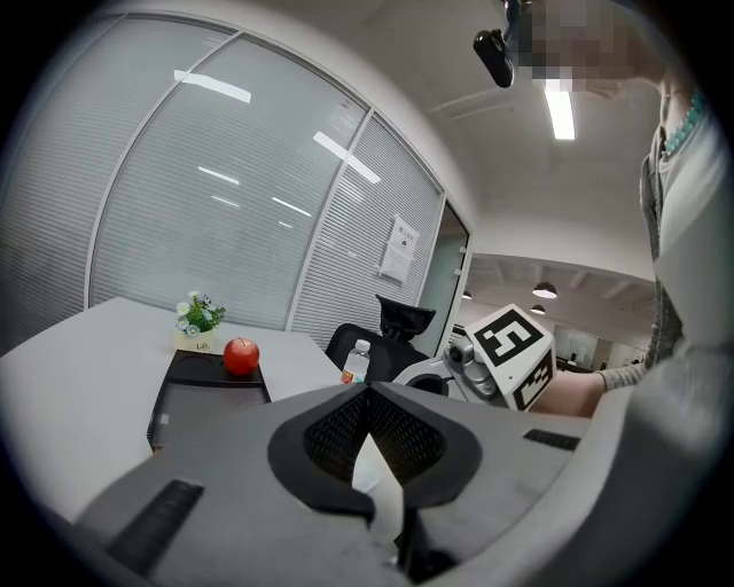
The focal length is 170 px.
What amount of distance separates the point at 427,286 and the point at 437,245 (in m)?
0.642

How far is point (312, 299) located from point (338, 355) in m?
0.359

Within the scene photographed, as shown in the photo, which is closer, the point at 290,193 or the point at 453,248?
the point at 290,193

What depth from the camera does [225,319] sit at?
711mm

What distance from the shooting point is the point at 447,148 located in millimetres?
1538

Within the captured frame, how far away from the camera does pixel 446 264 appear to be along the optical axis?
7.683ft

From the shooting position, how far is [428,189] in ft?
4.836

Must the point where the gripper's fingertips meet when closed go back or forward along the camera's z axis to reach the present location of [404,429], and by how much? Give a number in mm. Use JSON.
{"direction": "back", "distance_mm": 43}

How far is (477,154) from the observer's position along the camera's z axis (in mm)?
1805

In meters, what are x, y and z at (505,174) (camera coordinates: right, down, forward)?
(2.130, -1.849, 1.954)

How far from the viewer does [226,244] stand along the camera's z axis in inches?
26.03

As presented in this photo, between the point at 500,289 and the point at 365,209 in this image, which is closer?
the point at 365,209

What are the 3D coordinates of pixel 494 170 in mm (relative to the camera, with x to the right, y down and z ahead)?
(1941, -1894, 1964)

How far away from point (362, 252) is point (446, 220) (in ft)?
5.000

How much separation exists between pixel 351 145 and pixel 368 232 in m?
0.593

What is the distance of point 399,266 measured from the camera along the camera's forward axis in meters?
1.366

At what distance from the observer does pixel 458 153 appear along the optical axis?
168.1cm

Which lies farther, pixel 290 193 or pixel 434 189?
pixel 434 189

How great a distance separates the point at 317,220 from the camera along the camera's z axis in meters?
0.902

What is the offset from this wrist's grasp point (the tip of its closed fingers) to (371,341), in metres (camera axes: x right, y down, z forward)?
(0.007, 0.192, 0.761)

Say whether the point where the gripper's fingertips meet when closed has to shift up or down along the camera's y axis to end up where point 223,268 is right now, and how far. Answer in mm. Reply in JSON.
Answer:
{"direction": "up", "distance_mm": 169}

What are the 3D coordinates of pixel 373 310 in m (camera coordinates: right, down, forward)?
(0.039, 0.126, 1.296)

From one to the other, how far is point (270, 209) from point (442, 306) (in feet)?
7.308

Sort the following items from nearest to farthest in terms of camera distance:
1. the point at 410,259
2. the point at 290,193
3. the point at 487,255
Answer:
the point at 290,193
the point at 410,259
the point at 487,255

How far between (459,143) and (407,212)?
60.35 inches

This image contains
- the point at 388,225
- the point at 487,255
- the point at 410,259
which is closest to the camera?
the point at 388,225

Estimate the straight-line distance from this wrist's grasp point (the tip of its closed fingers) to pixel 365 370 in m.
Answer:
0.400
